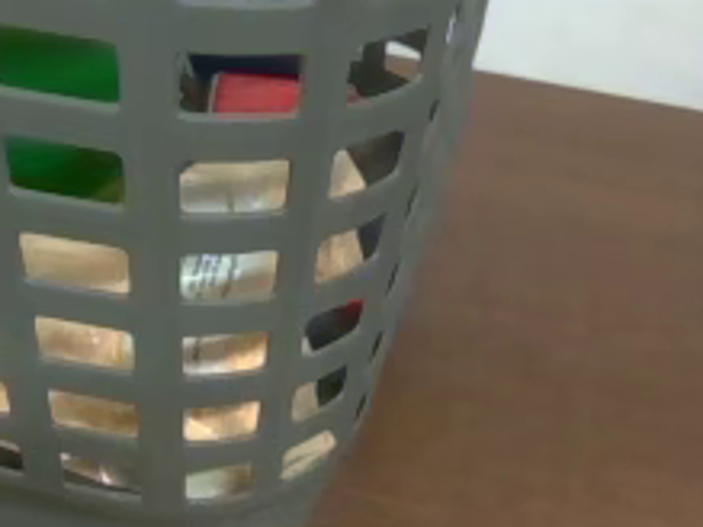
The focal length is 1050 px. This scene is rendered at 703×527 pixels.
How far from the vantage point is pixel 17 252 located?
22.2cm

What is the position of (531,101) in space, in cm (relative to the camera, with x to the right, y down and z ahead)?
(10.3, -9.2, 58.7)

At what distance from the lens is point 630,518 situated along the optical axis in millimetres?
331

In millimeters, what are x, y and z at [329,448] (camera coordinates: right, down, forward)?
(-6, 52, 295)

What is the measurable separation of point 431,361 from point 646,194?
0.599ft

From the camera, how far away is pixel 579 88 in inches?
23.88

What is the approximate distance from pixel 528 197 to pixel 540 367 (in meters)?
0.127

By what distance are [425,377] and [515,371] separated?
1.38 inches

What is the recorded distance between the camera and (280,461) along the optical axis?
0.274 meters

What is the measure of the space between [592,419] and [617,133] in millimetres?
238

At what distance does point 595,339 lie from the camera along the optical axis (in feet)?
1.335

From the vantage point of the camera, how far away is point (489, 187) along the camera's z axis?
501 mm

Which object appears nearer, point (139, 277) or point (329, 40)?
point (329, 40)

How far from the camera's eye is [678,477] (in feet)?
1.141

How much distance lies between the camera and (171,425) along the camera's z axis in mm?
251

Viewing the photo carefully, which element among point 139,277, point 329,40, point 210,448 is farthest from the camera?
point 210,448

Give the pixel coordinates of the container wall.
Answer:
(473, 17)
